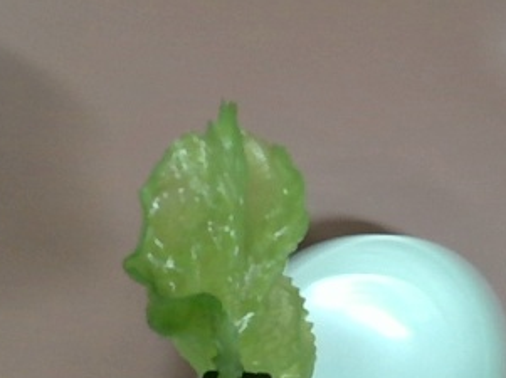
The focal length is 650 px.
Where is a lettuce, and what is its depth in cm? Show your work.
Position in the image: (224, 194)
Edges: (132, 276), (285, 266)
Span in pixels = sqrt((285 - 132)^2 + (276 - 266)^2) = 153 px
Physical span ≈ 4.2 cm
Distance = focal length * physical span / span in pixels = 650 * 4.2 / 153 = 17.8 cm
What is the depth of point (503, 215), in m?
0.443
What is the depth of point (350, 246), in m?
0.378
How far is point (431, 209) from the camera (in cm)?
42.3
